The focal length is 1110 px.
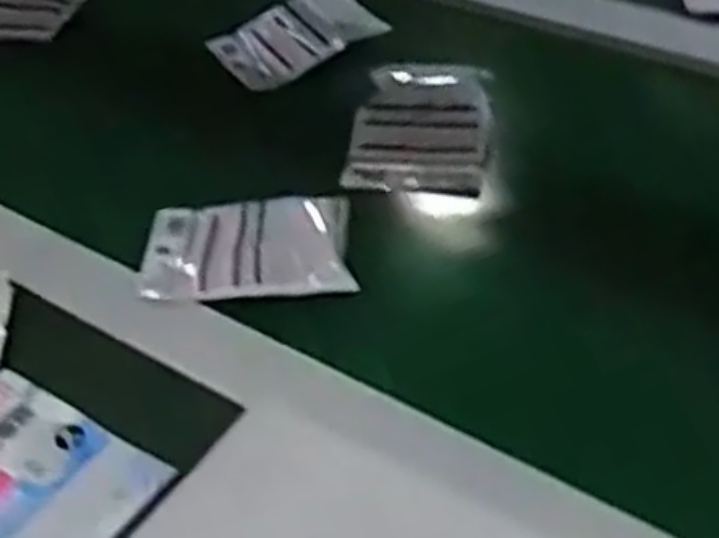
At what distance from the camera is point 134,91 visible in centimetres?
98.1

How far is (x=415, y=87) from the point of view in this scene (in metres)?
0.810

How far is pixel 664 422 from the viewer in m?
0.645

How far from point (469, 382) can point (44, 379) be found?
24.5 centimetres

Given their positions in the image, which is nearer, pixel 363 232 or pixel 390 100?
pixel 363 232

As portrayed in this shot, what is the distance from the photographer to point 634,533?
21.07 inches

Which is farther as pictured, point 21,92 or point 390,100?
point 21,92

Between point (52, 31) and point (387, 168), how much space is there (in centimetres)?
36.5

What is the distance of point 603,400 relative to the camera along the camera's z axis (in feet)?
2.090

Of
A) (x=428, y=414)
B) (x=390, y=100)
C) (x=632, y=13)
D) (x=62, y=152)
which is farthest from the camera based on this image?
(x=62, y=152)

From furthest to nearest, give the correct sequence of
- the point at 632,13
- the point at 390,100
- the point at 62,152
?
the point at 62,152 > the point at 632,13 > the point at 390,100

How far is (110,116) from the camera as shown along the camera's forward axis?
99.9 cm

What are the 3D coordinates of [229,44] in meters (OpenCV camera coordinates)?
(-0.106, -0.184, 0.908)

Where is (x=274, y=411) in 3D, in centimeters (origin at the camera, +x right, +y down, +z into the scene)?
(-4.7, 7.9, 60.7)

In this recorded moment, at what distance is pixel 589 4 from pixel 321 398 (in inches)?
18.42

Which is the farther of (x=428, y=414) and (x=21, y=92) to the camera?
(x=21, y=92)

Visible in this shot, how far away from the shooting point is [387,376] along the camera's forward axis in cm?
63.0

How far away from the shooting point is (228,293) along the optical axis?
26.61 inches

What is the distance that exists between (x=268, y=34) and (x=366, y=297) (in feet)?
1.104

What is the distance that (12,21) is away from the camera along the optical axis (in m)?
0.964

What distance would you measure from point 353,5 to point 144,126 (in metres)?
0.226

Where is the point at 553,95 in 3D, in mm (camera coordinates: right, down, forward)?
(147, -131, 856)

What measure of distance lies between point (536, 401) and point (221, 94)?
0.453 meters
